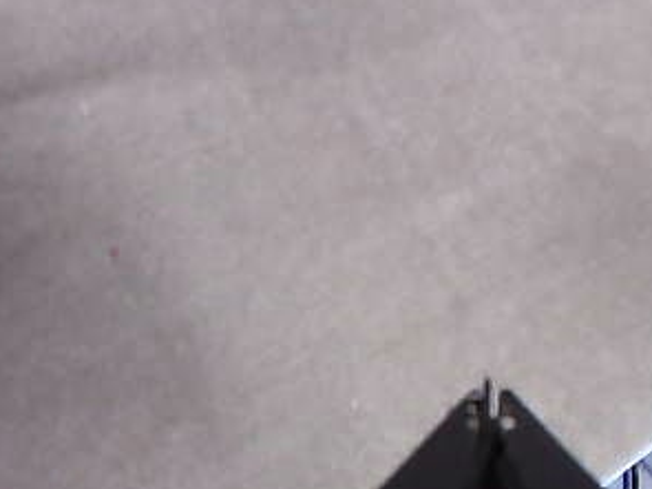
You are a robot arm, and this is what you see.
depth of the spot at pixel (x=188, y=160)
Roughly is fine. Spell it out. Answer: Fourteen inches.
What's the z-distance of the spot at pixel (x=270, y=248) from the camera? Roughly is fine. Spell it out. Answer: Thirteen inches.
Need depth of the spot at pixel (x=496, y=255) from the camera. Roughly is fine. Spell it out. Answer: Fourteen inches.
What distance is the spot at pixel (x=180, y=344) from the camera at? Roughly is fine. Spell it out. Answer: Thirteen inches.
